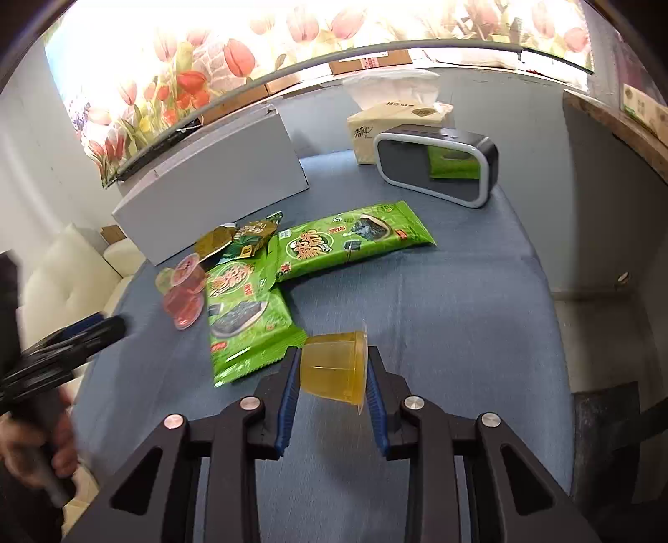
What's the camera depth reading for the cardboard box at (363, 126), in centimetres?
29.4
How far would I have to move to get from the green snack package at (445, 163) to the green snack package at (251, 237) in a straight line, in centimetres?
21.3
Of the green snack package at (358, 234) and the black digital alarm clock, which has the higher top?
black digital alarm clock
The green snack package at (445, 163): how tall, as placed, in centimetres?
5.7
